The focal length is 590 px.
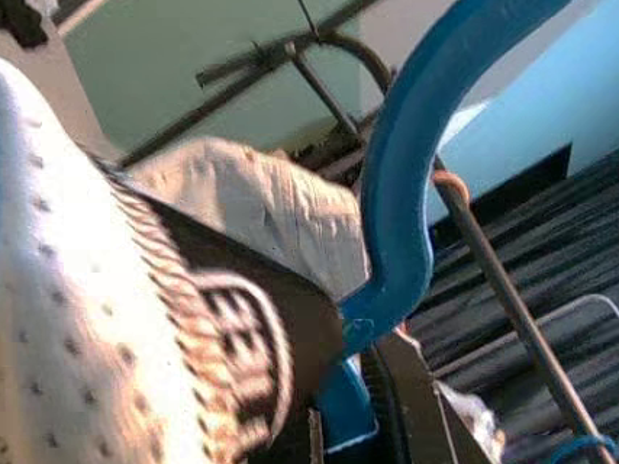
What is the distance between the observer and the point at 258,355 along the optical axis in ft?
0.223

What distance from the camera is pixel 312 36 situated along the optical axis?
1.959ft

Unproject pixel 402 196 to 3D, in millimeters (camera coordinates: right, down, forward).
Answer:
(12, -4, 75)

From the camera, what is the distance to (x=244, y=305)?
0.223 ft

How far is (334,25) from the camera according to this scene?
1.930 ft

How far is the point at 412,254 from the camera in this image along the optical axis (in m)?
0.079

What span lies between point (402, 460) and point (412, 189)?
3.3cm

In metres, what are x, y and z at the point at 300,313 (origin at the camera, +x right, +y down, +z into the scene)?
(-0.001, 0.010, 0.070)

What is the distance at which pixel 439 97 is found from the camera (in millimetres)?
71

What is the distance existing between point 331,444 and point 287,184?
0.426 meters

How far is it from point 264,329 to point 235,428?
0.50 inches

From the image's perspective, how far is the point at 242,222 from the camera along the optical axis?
0.501 m

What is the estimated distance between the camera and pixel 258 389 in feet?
0.225

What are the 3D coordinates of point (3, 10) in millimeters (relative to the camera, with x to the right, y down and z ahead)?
(-476, -344, 893)

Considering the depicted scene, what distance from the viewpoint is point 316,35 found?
591 mm
